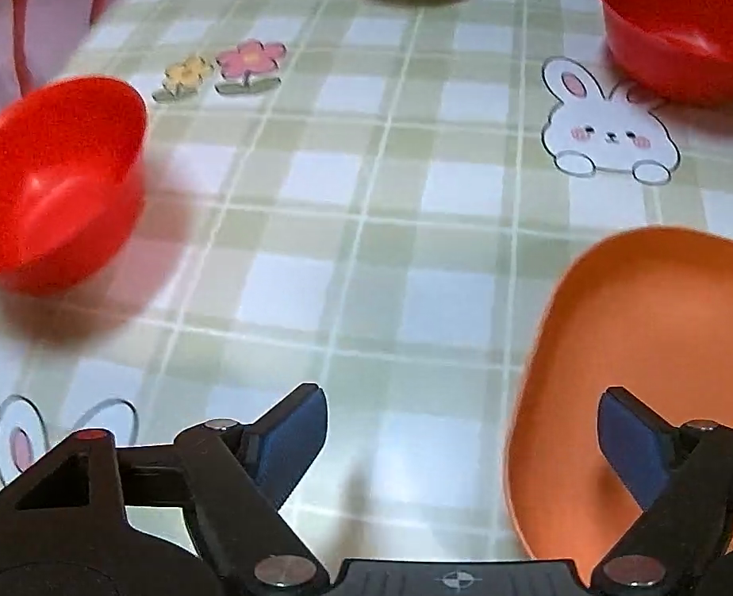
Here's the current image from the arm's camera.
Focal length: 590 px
Which lies at the greater depth: the spot at pixel (310, 235) or the spot at pixel (534, 471)? Return JSON.
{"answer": "spot at pixel (310, 235)"}

Can you see whether the spot at pixel (329, 92) or the spot at pixel (282, 232) is farther from the camera? Return JSON.
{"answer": "spot at pixel (329, 92)"}

From the camera, how far is the spot at pixel (48, 440)? I need it in centimetres. Return JSON.
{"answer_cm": 21.0}

Depth to the spot at pixel (193, 114), please. I need it in centimetres. Return JSON.
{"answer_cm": 30.6}

What's the range from the camera to the spot at pixel (343, 295)? I need it in centimetres. Return JSON.
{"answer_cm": 23.4}

Between the spot at pixel (534, 471) and the spot at pixel (193, 114), how far is it? I need it in centimetres. Return JSON.
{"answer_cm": 24.9}

